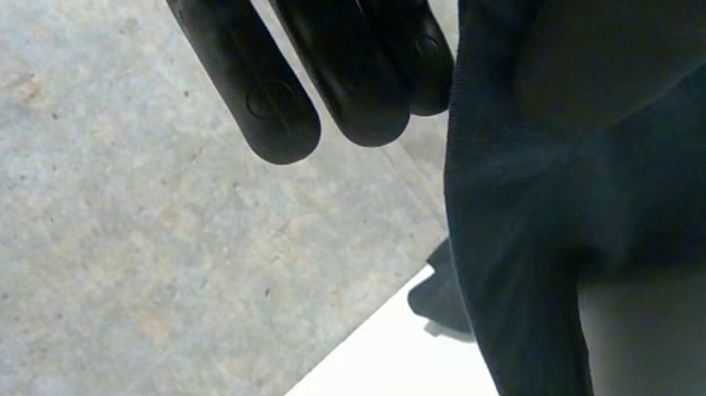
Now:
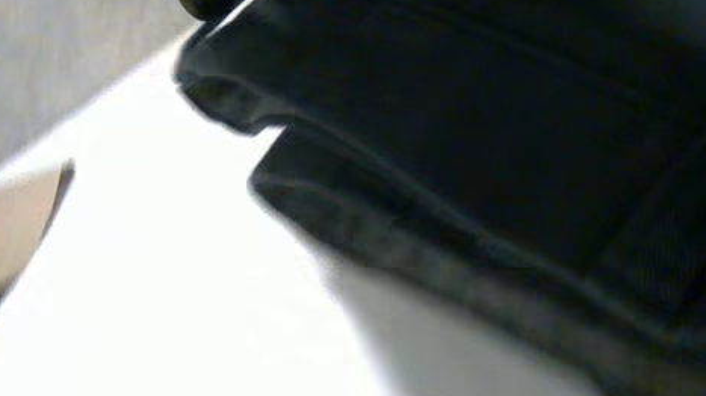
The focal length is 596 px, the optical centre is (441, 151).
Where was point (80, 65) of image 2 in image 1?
[348, 297]
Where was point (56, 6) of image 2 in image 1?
[332, 249]
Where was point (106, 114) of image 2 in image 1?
[385, 343]
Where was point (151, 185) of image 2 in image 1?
out of view
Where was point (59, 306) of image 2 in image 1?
out of view
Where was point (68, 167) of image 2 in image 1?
out of view
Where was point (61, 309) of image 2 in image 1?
out of view
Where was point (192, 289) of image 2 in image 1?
out of view
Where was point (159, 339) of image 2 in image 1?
out of view
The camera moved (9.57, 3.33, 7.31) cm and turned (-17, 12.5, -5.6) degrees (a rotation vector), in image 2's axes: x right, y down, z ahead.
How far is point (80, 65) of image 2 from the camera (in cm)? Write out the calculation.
In image 1: (348, 297)
Lens distortion: small
Without the rotation = (348, 297) rotated by (17, -12.5, 5.6) degrees = (206, 104)
Shift in x = 206 - 80 = 126 px
Pixels from centre = 206 - 441 = -235 px
Depth = (focal length * move right - pixels from centre * move ahead) / shift = (596 * 9.57 - (-235) * 7.31) / 126 = (5703.72 - (-1717.85)) / 126 = 7421.57 / 126 = 58.9 cm
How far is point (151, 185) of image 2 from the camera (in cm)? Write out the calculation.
In image 1: out of view, so can't triangulate
Estimated depth ≈ 32.1 cm
